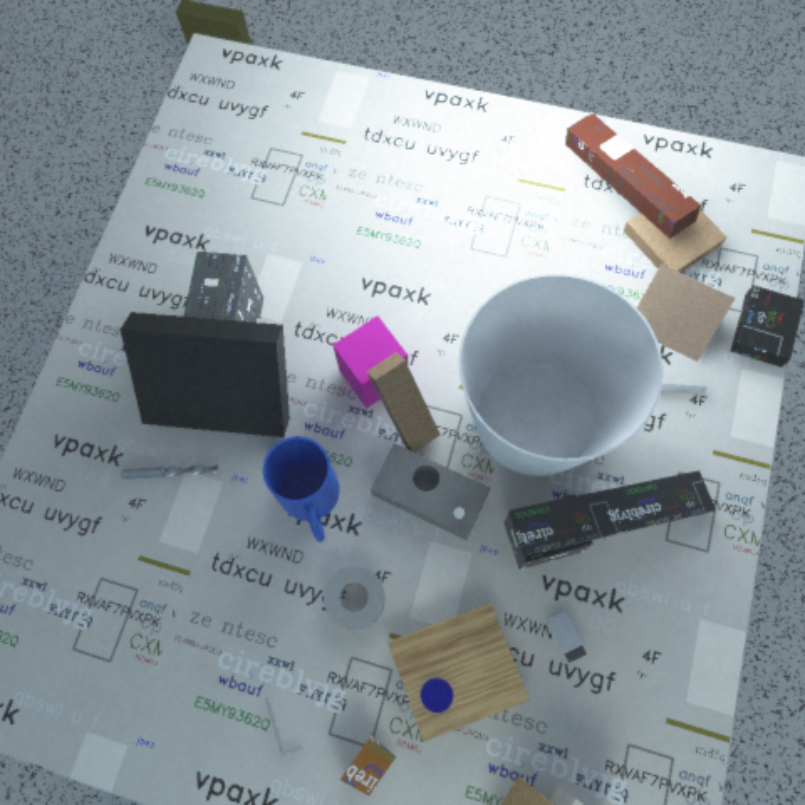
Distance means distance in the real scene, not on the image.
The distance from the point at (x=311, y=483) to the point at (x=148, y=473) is 20 centimetres.
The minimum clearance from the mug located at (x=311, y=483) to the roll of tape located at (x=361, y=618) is 4 centimetres.
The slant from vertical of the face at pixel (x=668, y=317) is 53 deg.
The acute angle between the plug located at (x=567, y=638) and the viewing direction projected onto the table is 22 deg.
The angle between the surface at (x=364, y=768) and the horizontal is 54 deg.
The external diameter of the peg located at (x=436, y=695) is 3 centimetres.
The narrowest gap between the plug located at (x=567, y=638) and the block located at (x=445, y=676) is 5 centimetres.
